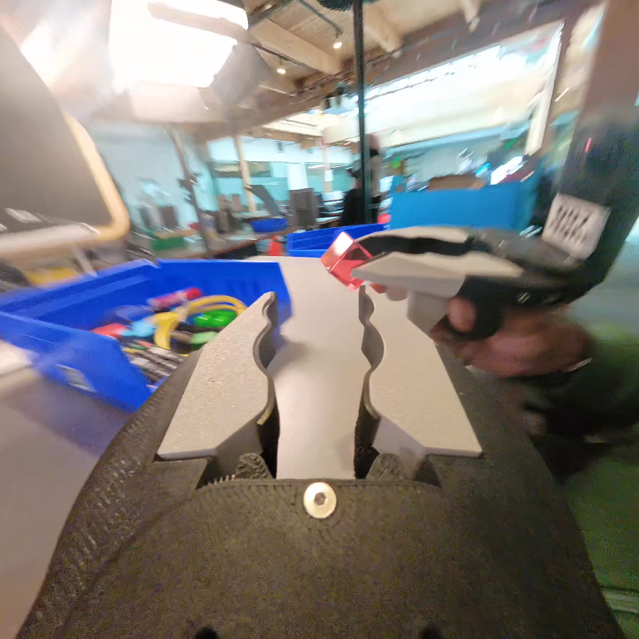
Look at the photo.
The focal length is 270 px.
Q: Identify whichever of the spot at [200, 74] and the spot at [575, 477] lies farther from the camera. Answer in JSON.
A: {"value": "spot at [200, 74]"}
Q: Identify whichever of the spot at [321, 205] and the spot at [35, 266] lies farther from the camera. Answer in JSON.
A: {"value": "spot at [321, 205]"}
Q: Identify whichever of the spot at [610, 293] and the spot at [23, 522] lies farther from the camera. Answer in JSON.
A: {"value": "spot at [610, 293]"}
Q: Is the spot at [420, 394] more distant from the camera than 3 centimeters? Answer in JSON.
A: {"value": true}
